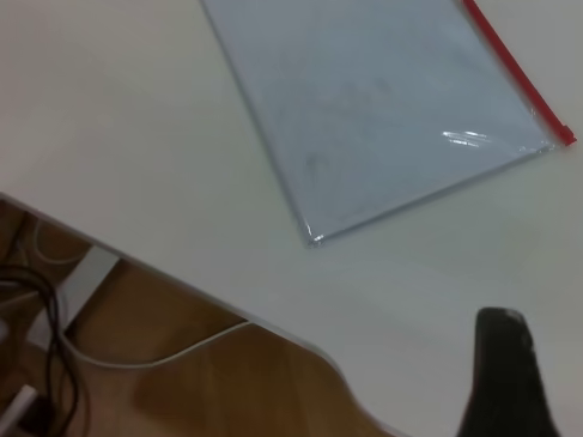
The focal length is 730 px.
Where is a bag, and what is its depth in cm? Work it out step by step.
Location: (370, 70)
Edges: (254, 118), (484, 18)
Span in the image = sqrt((484 - 254)**2 + (118 - 18)**2) = 251 px
True span ~ 22.7 cm
Distance from the camera = focal length * true span / span in the image = 730 * 22.7 / 251 = 66.0 cm
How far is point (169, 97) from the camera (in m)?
0.625
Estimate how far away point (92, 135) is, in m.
0.607
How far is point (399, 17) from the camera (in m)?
0.667
